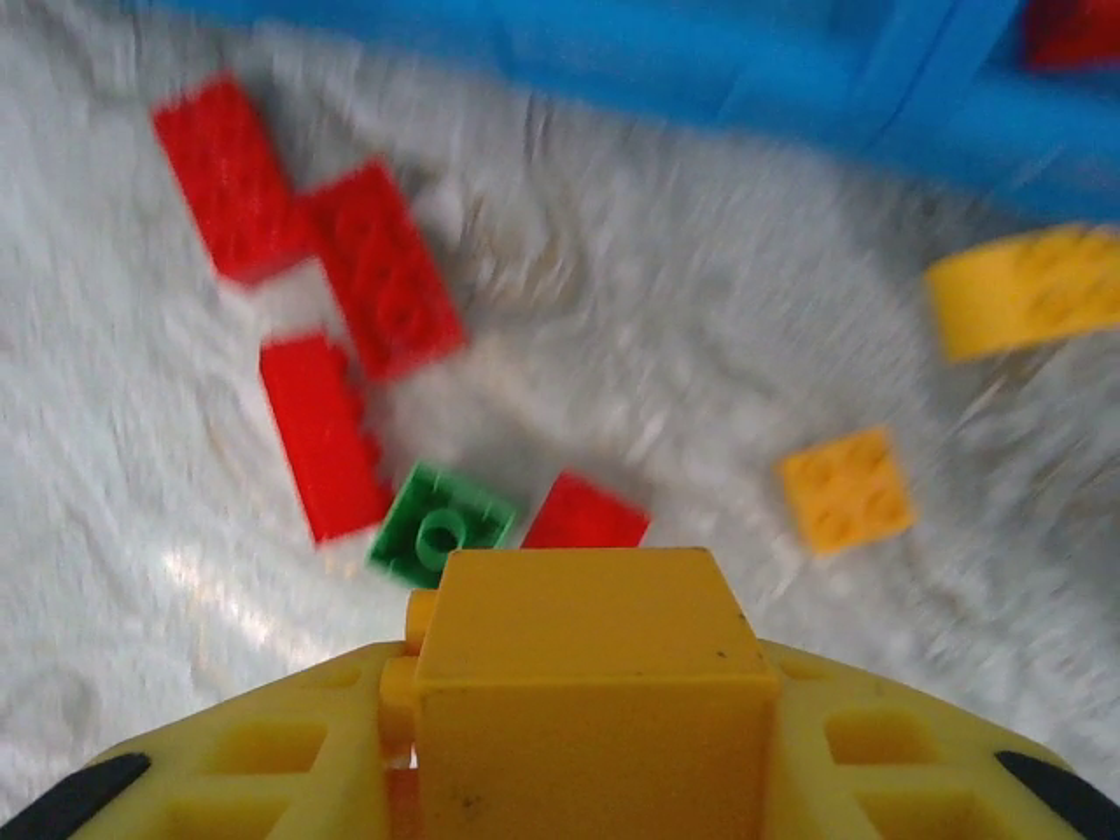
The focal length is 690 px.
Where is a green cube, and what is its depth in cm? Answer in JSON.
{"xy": [441, 511], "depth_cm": 19.2}
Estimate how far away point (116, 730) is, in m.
0.23
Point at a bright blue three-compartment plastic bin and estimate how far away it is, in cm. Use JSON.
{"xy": [912, 86], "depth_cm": 16.8}
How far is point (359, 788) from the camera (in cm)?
7.1
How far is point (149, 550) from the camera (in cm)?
23.6
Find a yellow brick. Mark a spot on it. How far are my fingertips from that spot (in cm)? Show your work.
Where the fingertips would meet: pixel (570, 679), depth ~ 9.3 cm
Yellow brick: pixel (846, 490), depth ~ 20.5 cm
Forward = object depth - fingertip depth = 20.5 - 9.3 = 11.2 cm
Right of the fingertips ~ 8.4 cm
Down from the fingertips ~ -1.4 cm
Straight-line distance = sqrt(forward**2 + right**2 + down**2) = sqrt(11.2**2 + 8.4**2 + (-1.4)**2) = 14.1 cm
